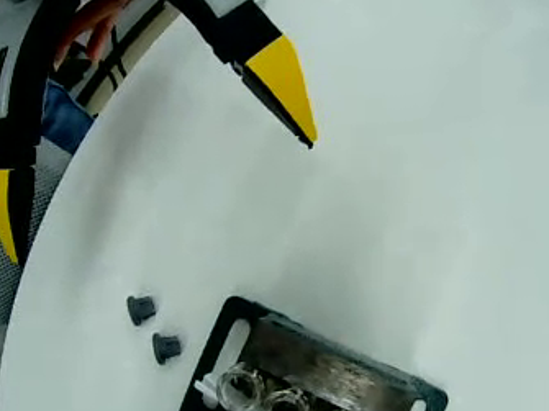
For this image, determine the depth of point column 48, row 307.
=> Roughly 221 millimetres from the viewpoint.
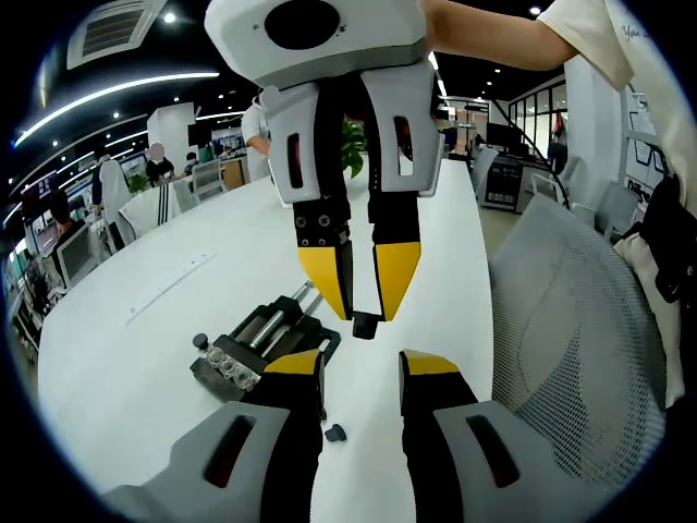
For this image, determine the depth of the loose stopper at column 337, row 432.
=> Roughly 159 millimetres from the viewpoint.
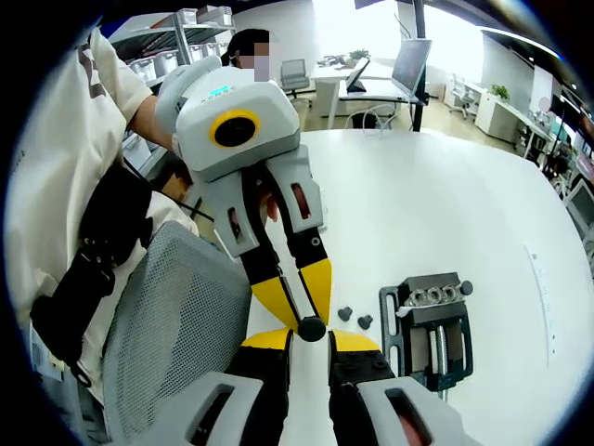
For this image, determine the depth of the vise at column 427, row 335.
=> Roughly 184 millimetres from the viewpoint.
